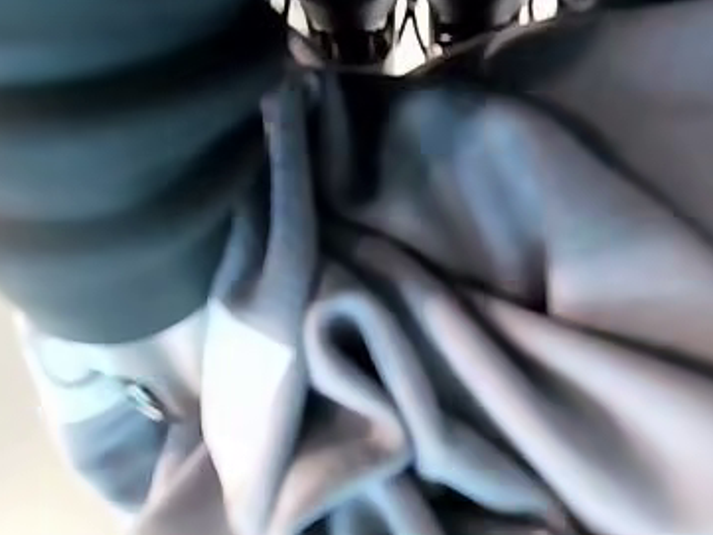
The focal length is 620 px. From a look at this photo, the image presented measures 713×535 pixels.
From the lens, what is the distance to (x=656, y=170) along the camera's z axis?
0.089m

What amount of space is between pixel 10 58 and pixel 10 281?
0.119 feet

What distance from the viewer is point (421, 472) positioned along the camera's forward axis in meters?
0.080

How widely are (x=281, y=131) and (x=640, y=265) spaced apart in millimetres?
53

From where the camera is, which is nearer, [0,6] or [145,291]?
[0,6]

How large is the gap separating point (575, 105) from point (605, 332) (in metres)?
0.037

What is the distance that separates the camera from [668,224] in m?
0.082

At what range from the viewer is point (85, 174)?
0.073m

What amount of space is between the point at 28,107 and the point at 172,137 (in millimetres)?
14

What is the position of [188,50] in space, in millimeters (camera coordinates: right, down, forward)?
(-19, -24, 72)

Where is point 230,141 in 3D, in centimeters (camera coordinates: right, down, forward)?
(-1.7, -1.7, 8.5)

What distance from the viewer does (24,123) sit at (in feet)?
0.220

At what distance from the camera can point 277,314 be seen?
85 mm

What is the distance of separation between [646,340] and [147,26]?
0.071 metres

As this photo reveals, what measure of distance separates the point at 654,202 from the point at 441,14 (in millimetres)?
57

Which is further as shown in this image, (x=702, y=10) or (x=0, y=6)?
(x=702, y=10)

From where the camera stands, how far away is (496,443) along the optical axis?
8.1cm

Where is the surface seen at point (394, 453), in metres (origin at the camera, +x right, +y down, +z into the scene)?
(0.005, 0.024, 0.078)

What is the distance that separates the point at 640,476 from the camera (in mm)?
75

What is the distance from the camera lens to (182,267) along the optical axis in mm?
88
